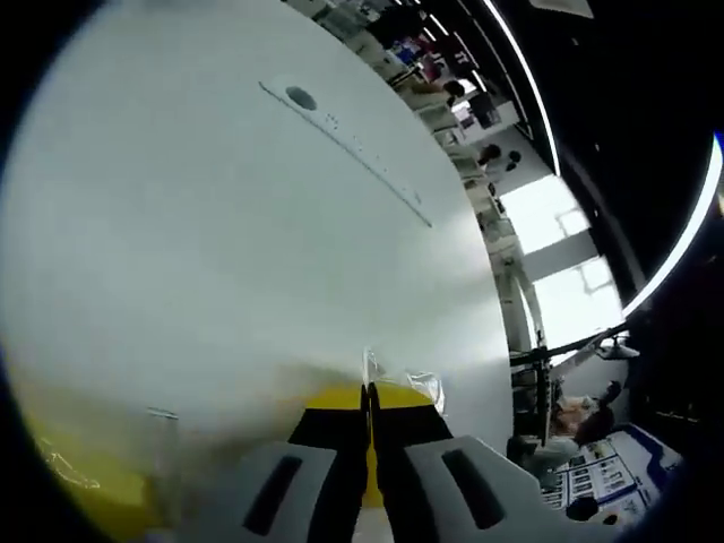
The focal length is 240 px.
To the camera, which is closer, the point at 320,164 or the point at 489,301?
the point at 320,164

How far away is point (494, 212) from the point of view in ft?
13.118

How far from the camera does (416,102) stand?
1.876 m

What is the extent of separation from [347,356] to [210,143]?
0.168 m

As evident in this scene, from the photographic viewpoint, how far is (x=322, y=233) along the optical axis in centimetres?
17.0

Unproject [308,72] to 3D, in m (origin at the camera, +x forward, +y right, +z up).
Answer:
(0.244, -0.083, 0.280)

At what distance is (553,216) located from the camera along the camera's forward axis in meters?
3.823

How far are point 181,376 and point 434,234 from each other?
0.356 metres

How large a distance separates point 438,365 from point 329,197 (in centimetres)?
20.0

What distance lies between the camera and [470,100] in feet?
7.943

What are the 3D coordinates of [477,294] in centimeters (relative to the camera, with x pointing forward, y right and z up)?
(45.6, 23.0, -4.8)

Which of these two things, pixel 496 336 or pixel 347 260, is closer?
pixel 347 260

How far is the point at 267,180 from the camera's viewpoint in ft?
0.472

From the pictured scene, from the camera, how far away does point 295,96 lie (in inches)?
7.88

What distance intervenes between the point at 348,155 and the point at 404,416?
0.806 feet

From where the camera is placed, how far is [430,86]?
1814 millimetres

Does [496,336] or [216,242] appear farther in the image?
[496,336]
